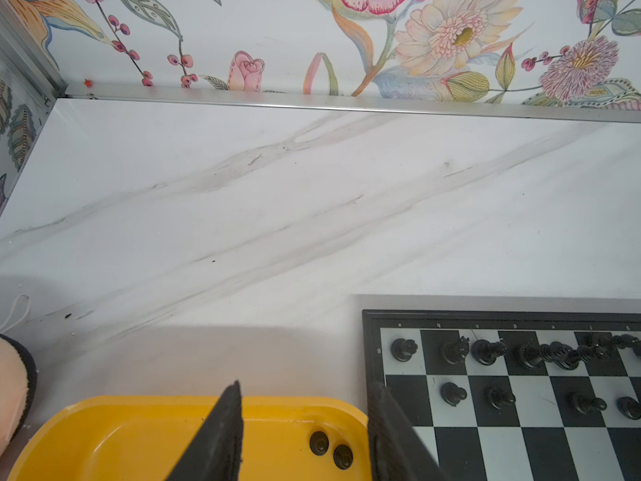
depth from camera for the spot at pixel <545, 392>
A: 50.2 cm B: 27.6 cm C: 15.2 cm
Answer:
B
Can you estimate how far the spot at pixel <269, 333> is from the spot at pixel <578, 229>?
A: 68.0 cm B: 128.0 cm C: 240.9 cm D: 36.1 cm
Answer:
D
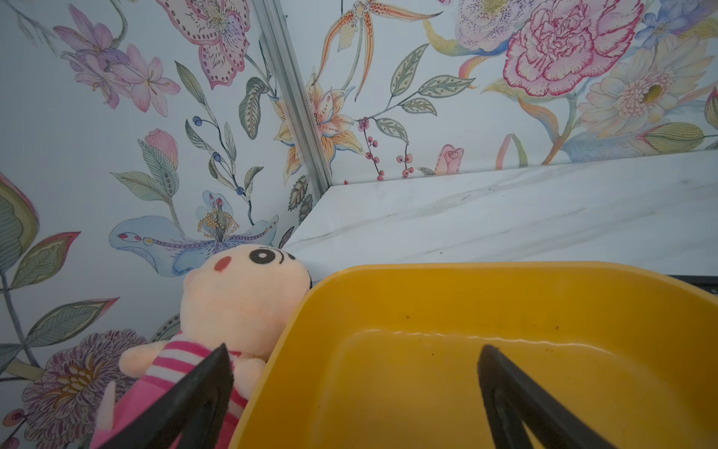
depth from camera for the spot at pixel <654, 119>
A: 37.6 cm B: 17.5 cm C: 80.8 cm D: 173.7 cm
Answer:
A
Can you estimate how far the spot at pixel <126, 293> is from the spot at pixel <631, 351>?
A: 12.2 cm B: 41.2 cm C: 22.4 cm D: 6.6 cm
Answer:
B
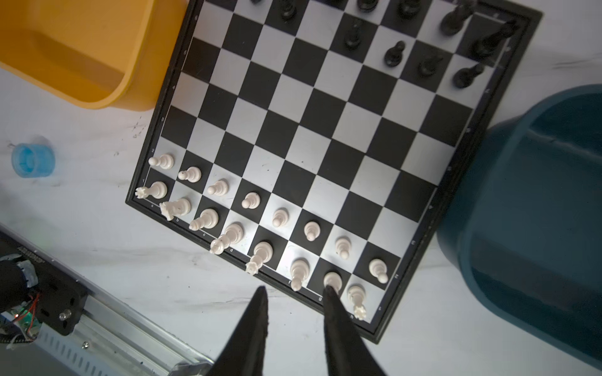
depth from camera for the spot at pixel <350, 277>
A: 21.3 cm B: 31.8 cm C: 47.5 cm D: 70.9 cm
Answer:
A
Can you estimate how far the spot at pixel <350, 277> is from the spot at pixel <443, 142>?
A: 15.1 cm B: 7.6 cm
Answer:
A
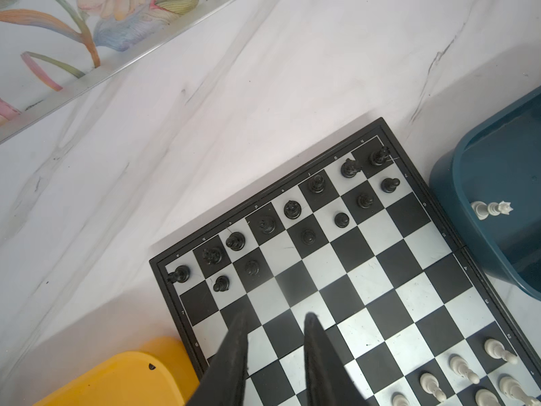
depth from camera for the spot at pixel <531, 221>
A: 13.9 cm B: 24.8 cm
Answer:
B
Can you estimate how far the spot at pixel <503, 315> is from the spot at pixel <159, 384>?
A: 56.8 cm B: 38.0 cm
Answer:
B
